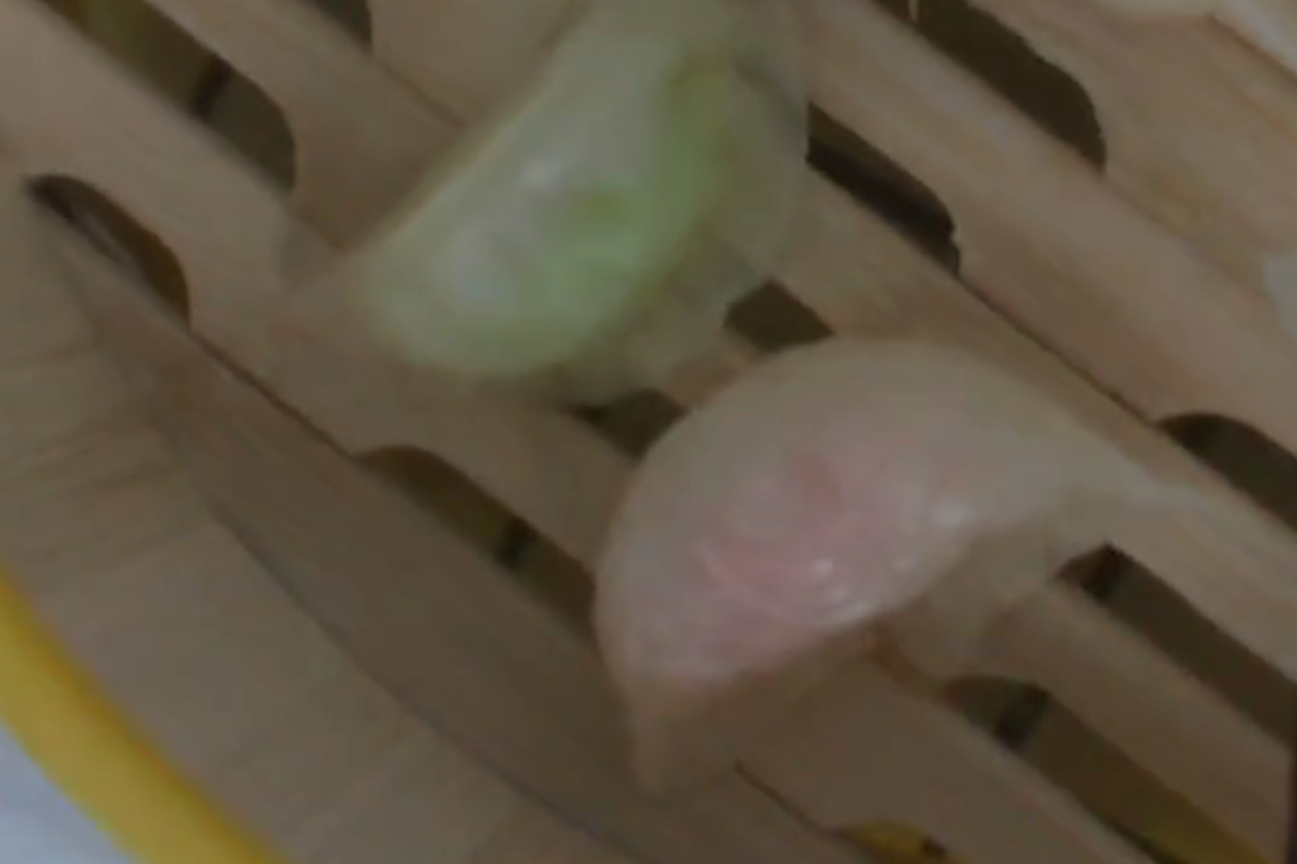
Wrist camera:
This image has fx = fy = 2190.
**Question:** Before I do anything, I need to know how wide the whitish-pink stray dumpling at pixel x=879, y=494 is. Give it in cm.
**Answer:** About 2.9 cm across.

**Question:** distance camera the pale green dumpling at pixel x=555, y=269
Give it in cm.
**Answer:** Roughly 16.9 cm from the viewpoint.

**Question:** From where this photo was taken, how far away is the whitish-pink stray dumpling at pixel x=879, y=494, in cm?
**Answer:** Somewhere near 16.6 cm.

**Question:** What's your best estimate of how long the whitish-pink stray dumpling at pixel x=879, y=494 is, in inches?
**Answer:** I make the whitish-pink stray dumpling at pixel x=879, y=494 about 1.6 in.

